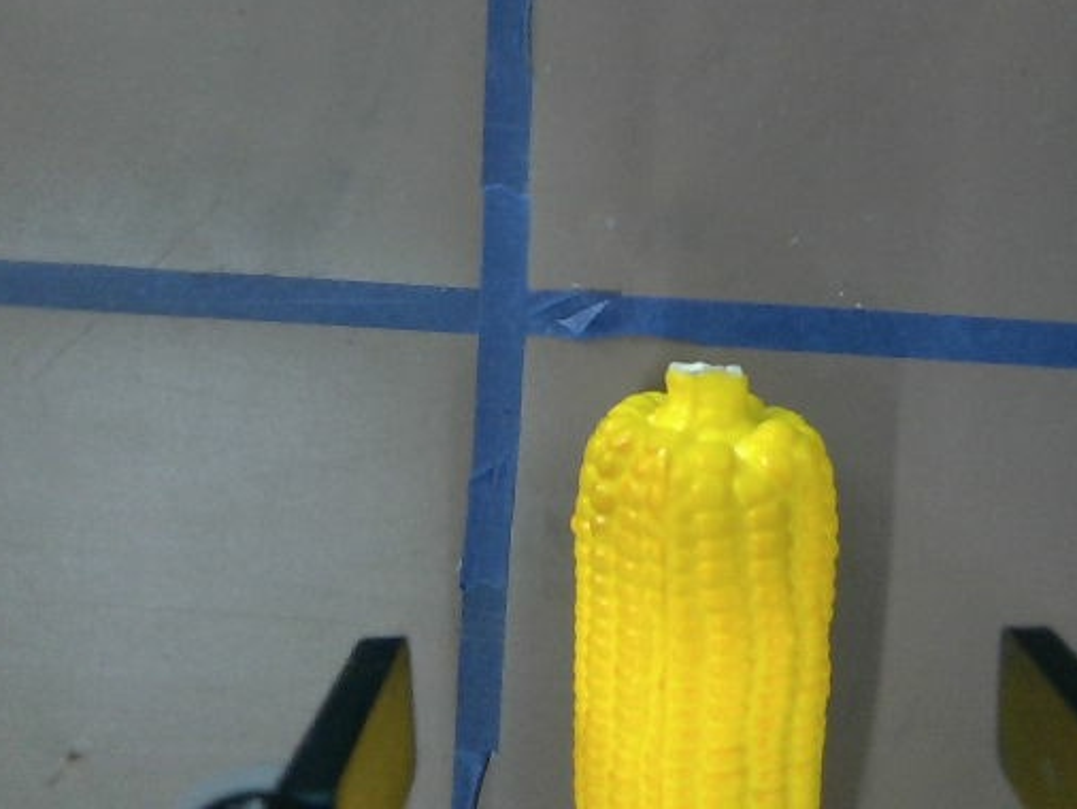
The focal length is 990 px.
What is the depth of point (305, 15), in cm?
20.3
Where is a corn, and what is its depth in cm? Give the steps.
Position in the image: (703, 522)
Opposite edges: (577, 586), (833, 586)
Apparent size = 833 - 577 = 256 px
True size: about 4.7 cm
Depth = focal length * true size / apparent size = 990 * 4.7 / 256 = 18.2 cm
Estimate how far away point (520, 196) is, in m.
0.207
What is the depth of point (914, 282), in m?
0.210
